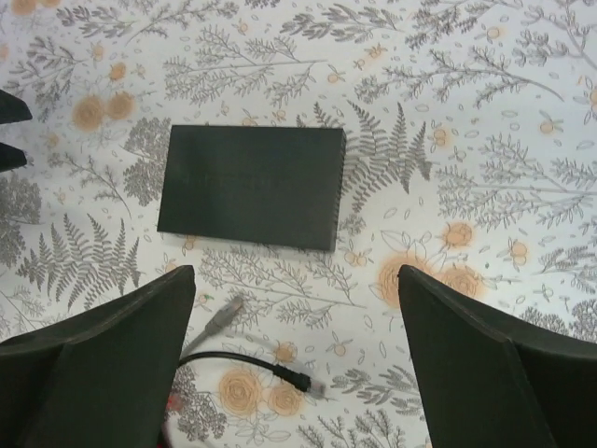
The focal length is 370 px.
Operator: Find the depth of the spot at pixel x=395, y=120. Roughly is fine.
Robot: Approximately 0.31 m.
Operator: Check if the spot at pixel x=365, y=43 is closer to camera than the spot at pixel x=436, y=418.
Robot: No.
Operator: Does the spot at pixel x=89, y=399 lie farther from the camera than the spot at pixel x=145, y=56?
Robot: No.
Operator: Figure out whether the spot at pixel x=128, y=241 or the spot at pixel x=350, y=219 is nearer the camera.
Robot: The spot at pixel x=350, y=219.
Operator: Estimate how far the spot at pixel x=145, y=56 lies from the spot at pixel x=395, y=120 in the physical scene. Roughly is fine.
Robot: Approximately 0.27 m.
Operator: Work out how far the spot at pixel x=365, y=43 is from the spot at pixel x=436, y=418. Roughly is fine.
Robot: Approximately 0.31 m.
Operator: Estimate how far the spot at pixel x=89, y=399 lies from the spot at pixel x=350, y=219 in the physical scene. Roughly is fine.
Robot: Approximately 0.25 m.
